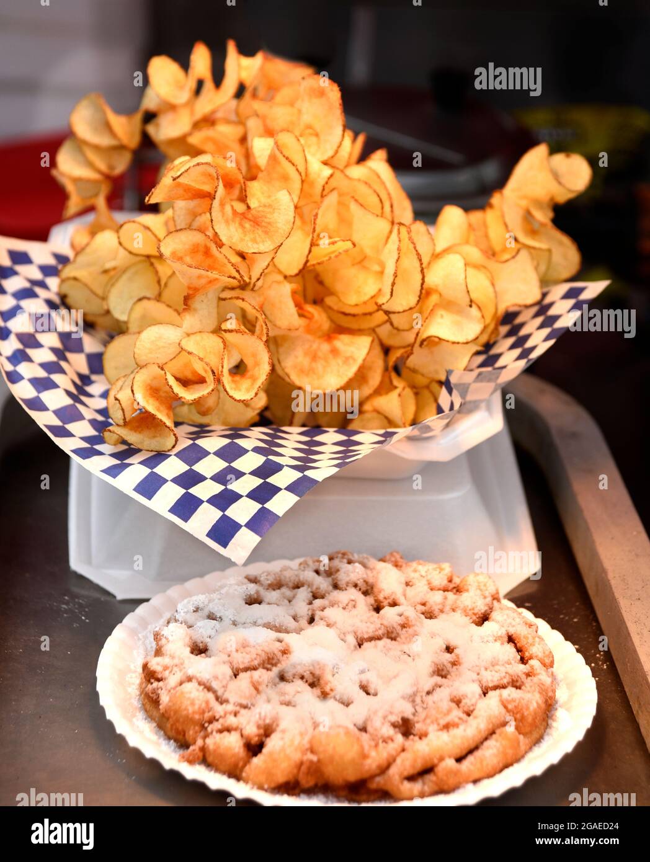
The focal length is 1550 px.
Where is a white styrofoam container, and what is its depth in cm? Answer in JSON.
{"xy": [316, 523], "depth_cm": 80.8}
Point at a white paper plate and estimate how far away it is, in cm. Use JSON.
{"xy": [166, 753], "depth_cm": 66.2}
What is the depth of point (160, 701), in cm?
67.8
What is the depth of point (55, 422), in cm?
80.5
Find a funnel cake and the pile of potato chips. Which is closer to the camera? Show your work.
Funnel cake: at (351, 678), depth ≈ 68.8 cm
Pile of potato chips: at (289, 257), depth ≈ 80.0 cm
Comparison: 68.8 < 80.0
Closer: funnel cake
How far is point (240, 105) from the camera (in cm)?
91.0
